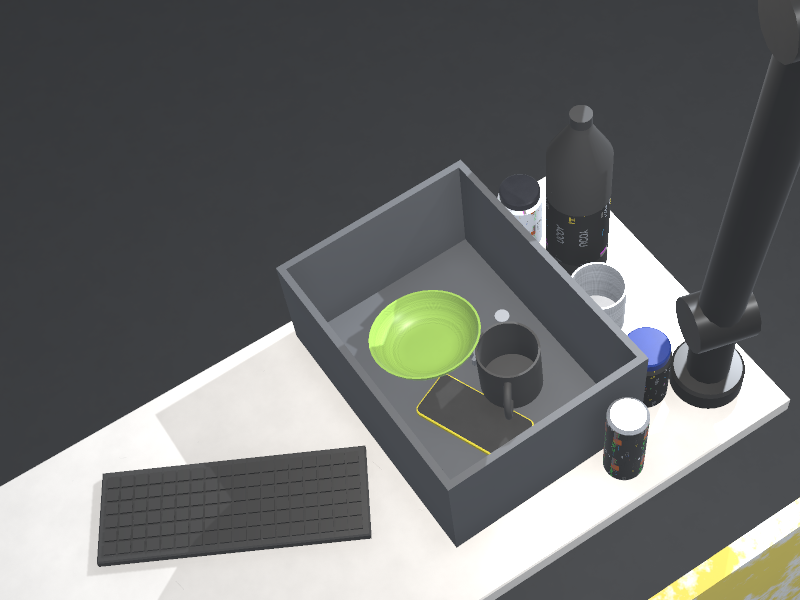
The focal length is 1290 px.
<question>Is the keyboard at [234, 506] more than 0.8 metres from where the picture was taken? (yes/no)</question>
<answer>Yes</answer>
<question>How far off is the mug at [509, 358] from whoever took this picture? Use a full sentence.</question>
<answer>The depth of the mug at [509, 358] is 1.77 metres.</answer>
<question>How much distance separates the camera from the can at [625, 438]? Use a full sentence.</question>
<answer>The range from the camera to the can at [625, 438] is 1.58 metres.</answer>
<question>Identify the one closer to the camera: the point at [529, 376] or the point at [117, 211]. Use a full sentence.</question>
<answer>The nearer to the camera, of the point at [529, 376] and the point at [117, 211], is the point at [529, 376].</answer>
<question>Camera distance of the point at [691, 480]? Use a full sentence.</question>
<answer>Relative to the camera, the point at [691, 480] sits at a depth of 2.60 metres.</answer>
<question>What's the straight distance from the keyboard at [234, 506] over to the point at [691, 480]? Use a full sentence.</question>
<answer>Going straight from the keyboard at [234, 506] to the point at [691, 480] covers 1.22 metres.</answer>
